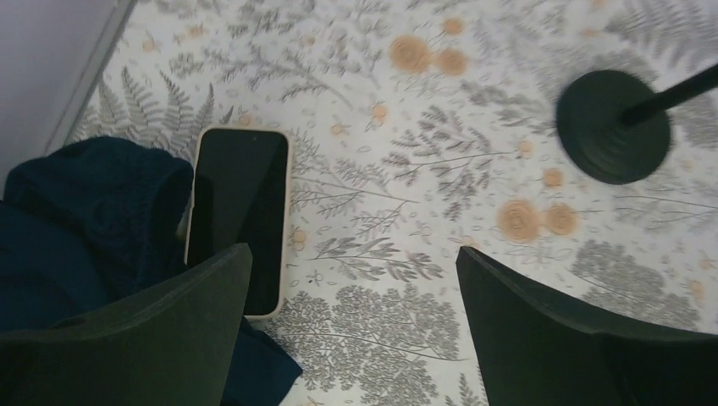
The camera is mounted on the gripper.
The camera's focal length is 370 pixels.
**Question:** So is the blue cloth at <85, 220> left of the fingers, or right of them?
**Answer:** left

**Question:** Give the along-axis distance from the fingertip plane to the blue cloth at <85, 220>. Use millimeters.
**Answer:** 58 mm

